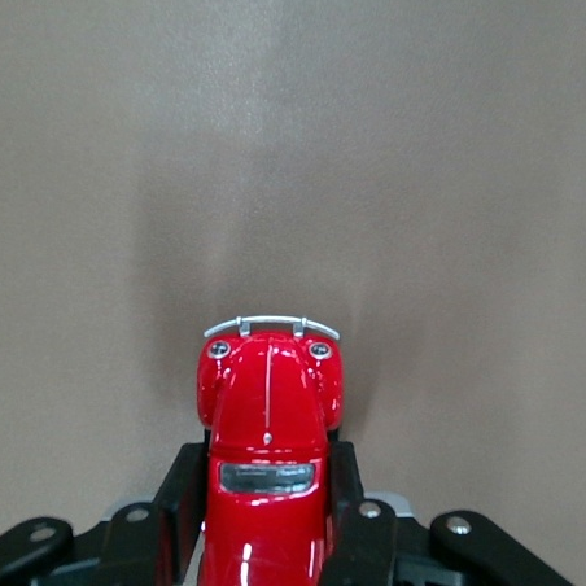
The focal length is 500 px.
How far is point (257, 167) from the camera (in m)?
0.163
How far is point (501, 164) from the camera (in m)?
0.164
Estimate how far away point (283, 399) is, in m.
0.136
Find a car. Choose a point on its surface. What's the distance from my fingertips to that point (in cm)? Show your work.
Where the fingertips would meet: at (268, 470), depth ≈ 16.4 cm
Car: at (271, 390), depth ≈ 13.6 cm
Ahead = object depth − fingertip depth = 13.6 − 16.4 = -2.8 cm
Right of the fingertips ≈ 0.3 cm
Down from the fingertips ≈ -3.2 cm
Straight-line distance = √(ahead² + right² + down²) = √((-2.8)² + 0.3² + (-3.2)²) = 4.3 cm
